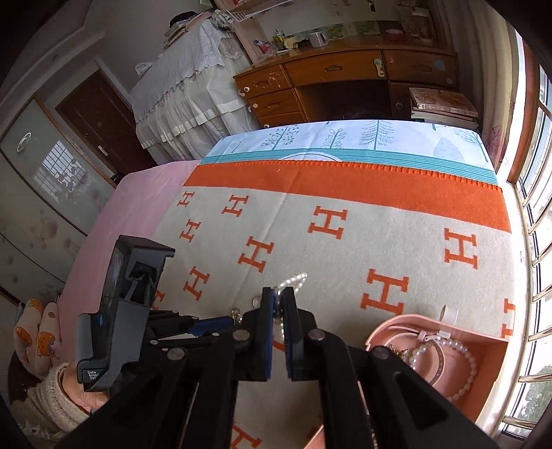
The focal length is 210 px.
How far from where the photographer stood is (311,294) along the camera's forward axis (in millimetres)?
225

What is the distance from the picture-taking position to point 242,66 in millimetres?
1044

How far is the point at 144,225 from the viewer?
77.4cm

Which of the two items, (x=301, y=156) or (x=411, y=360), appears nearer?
(x=411, y=360)

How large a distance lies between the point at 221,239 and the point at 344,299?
0.212 m

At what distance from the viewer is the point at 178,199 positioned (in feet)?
1.563

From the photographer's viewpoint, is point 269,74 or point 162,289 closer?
point 162,289

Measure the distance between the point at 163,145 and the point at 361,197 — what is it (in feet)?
6.844

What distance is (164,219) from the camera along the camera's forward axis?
0.457 metres

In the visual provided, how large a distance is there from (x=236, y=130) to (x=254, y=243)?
1220 mm

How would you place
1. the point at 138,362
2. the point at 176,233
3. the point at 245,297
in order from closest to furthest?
the point at 138,362 < the point at 245,297 < the point at 176,233

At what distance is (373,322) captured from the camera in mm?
181

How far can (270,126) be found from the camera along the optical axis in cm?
121.4

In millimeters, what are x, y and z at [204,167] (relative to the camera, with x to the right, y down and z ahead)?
(-188, -183, 506)

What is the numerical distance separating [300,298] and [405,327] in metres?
0.118

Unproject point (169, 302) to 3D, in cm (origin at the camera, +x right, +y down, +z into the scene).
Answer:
(-17.8, 10.8, 30.7)

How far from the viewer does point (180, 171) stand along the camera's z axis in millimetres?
885

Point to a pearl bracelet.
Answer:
(449, 349)
